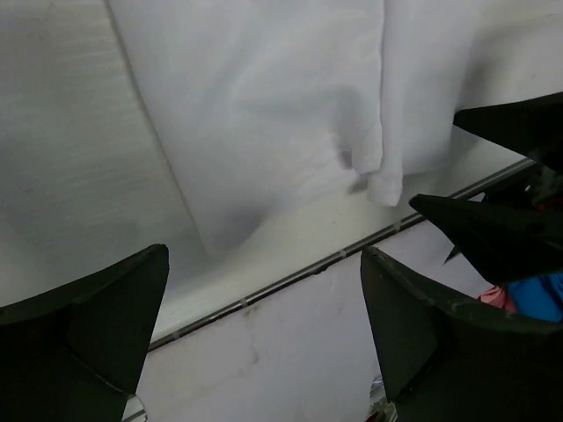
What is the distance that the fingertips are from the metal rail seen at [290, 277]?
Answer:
~12.9 centimeters
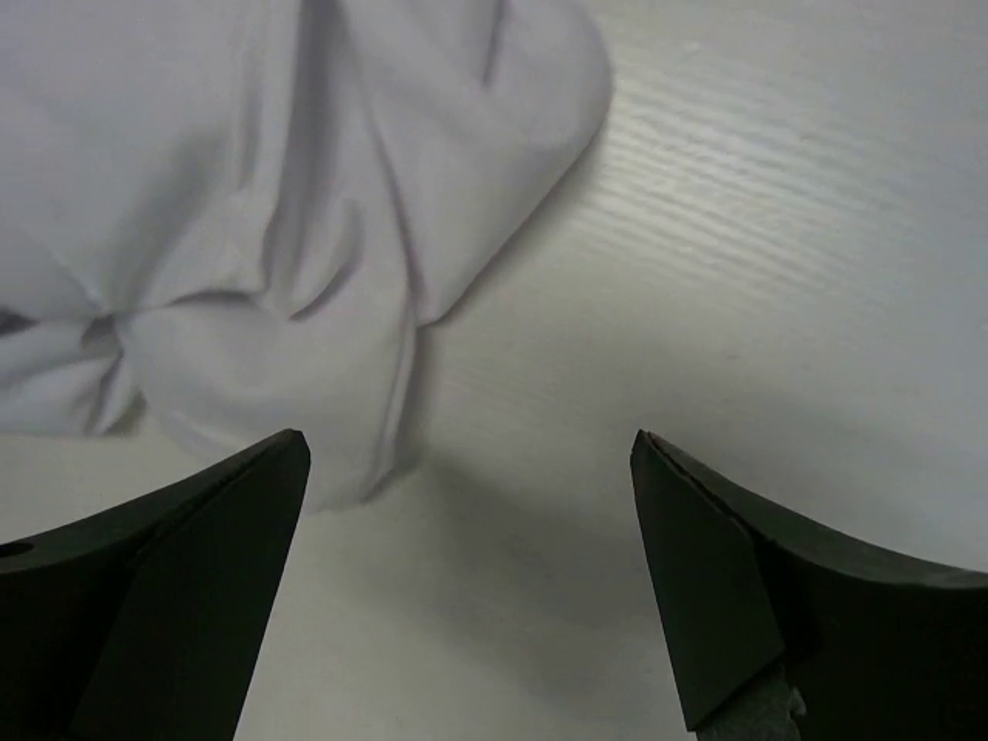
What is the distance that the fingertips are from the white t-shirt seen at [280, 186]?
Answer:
~9.6 centimeters
